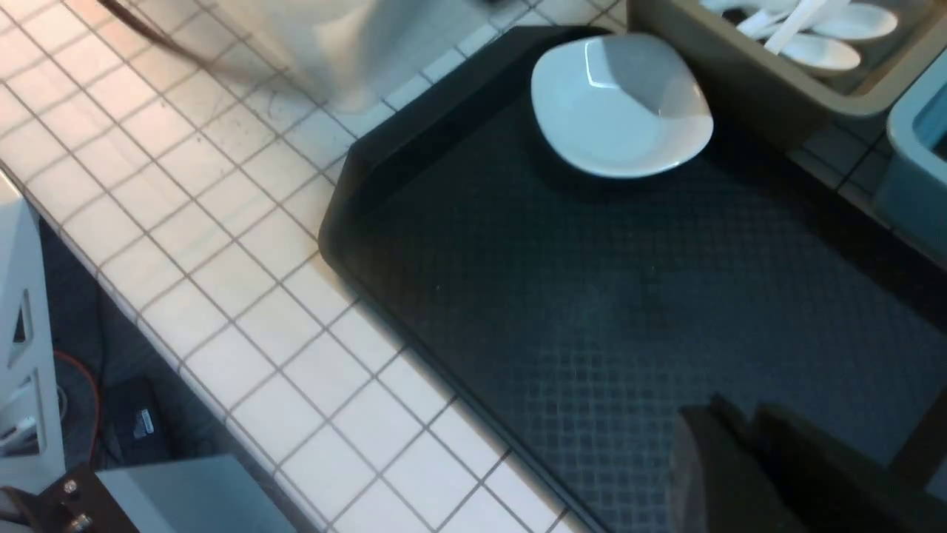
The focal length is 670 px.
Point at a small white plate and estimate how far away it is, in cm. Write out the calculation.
Pixel: (619, 104)
Edge pixels: (539, 126), (698, 86)
Span in pixels = √((698 − 539)² + (126 − 86)²) = 164 px
Physical span ≈ 12.2 cm
Depth = focal length × physical span ÷ span in pixels = 670 × 12.2 ÷ 164 = 49.8 cm
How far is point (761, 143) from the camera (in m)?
0.522
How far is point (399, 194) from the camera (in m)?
0.503
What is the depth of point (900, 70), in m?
0.441
